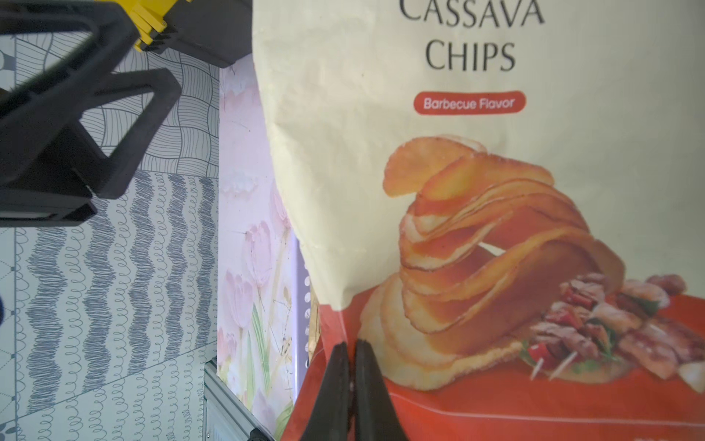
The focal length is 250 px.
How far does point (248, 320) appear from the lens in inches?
17.44

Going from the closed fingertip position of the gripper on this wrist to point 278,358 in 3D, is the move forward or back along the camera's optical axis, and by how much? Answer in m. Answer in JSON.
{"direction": "forward", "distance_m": 0.291}

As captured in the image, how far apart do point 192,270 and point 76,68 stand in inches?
19.81

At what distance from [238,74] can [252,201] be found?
22.6 centimetres

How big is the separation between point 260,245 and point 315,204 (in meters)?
0.351

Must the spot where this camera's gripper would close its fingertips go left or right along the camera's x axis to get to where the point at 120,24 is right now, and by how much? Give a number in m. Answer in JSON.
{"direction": "left", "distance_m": 0.105}

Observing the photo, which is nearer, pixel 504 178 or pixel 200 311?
pixel 504 178

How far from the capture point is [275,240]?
15.27 inches

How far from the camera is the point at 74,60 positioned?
0.105 metres

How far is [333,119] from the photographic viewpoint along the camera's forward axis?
0.099m

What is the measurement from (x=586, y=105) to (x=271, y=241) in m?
0.377

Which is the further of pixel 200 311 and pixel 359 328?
pixel 200 311

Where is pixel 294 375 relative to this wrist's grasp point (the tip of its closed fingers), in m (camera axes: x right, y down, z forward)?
(-0.078, 0.160, 0.255)

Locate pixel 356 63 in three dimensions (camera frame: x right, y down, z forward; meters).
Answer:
(0.003, -0.057, 0.099)

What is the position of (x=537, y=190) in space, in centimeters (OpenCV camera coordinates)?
(7.7, -1.0, 10.0)

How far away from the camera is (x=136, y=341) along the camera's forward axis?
457 mm

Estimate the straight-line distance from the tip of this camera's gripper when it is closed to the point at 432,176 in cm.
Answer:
7.4

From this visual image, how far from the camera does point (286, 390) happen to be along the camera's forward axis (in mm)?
373

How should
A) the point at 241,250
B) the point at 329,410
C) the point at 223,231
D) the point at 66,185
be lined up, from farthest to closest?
the point at 223,231
the point at 241,250
the point at 66,185
the point at 329,410

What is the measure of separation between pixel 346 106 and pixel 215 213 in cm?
54.8

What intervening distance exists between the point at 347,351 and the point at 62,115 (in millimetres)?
147

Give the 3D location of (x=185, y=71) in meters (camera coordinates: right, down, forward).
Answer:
(-0.338, -0.279, 0.510)

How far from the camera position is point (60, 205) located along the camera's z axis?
13.2 cm

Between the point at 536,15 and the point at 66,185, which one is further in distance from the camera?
the point at 66,185

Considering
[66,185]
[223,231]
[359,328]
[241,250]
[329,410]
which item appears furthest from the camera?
[223,231]

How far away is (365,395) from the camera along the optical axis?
0.222ft

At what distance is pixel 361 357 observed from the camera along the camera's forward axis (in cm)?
8.3
